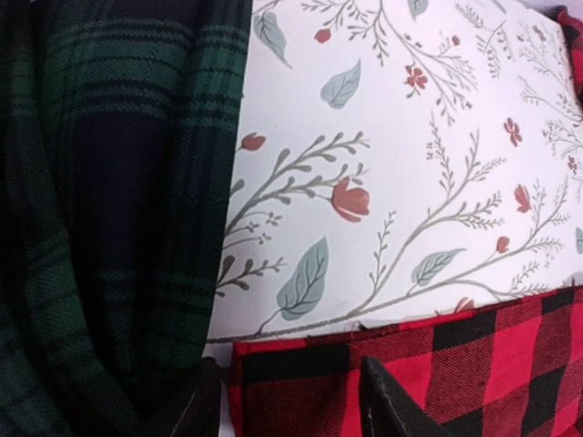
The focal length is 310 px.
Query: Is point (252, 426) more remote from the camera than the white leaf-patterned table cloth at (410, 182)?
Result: no
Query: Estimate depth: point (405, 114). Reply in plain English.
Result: The camera is separated from point (405, 114) by 128 mm.
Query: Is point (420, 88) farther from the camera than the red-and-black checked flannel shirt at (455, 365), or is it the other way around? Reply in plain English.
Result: Of point (420, 88) and the red-and-black checked flannel shirt at (455, 365), the camera is farther from point (420, 88).
